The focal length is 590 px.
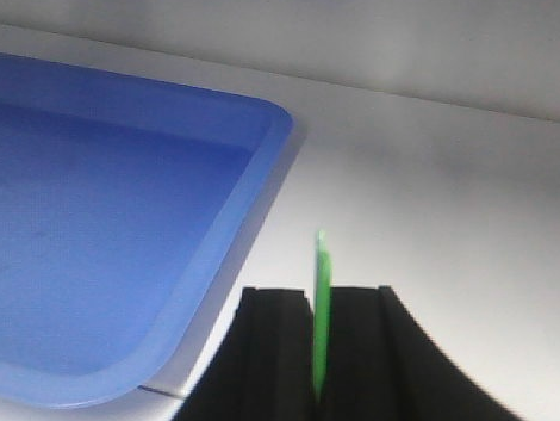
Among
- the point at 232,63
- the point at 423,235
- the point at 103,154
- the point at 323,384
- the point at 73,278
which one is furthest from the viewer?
the point at 232,63

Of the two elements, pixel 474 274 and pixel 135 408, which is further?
pixel 474 274

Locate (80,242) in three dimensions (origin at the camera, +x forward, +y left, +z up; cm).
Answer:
(32.2, 10.5, -1.7)

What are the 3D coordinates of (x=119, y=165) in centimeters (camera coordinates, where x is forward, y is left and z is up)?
(38.6, 10.3, 3.0)

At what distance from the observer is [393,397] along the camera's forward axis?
89 millimetres

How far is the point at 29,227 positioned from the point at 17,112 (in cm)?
14.4

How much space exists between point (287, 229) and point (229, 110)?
0.360 feet

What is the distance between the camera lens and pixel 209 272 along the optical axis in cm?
26.8

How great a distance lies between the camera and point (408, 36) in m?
0.50

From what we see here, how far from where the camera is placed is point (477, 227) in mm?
364

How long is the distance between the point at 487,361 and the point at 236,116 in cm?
23.0

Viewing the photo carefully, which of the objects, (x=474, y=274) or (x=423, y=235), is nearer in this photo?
(x=474, y=274)

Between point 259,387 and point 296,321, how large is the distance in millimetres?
20

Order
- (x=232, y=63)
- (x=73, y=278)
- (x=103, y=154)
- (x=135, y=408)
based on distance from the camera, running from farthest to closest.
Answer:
(x=232, y=63), (x=103, y=154), (x=73, y=278), (x=135, y=408)

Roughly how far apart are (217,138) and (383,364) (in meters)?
0.34

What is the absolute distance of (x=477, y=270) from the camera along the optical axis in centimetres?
33.0

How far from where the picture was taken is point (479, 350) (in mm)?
282

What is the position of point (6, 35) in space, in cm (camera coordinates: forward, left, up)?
(57.6, 26.1, 16.9)

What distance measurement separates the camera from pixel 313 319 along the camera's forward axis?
0.10 m

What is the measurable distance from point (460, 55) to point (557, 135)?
0.11m

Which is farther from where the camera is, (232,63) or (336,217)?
(232,63)

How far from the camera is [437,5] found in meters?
0.48

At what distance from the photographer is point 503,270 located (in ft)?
1.09
